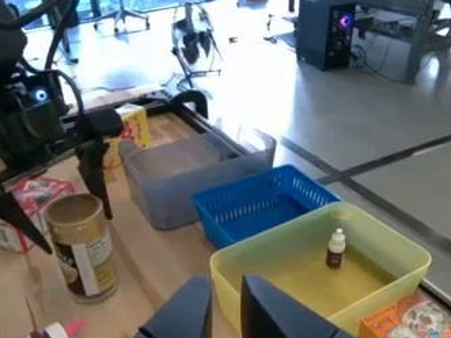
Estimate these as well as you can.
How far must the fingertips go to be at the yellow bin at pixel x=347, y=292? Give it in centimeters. Around 39.9 centimeters to the yellow bin at pixel x=347, y=292.
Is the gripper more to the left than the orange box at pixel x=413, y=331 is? yes
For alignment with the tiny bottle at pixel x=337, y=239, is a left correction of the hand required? no
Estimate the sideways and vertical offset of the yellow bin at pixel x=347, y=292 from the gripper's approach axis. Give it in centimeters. The in-plane displacement from the gripper axis to the yellow bin at pixel x=347, y=292 amounts to 15.6 centimeters right and 17.9 centimeters down.
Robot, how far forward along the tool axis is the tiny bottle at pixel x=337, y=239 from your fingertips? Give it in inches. Close to 13.8 inches.
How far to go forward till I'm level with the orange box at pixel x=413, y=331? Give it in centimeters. 22.2 centimeters ahead.
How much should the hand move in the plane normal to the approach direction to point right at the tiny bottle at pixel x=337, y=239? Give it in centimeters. To line the gripper up with the tiny bottle at pixel x=337, y=239 in its own frame, it should move 14.8 centimeters right and 13.0 centimeters down.
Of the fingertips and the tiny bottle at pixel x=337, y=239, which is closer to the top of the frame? The tiny bottle at pixel x=337, y=239 is nearer the top of the frame than the fingertips.
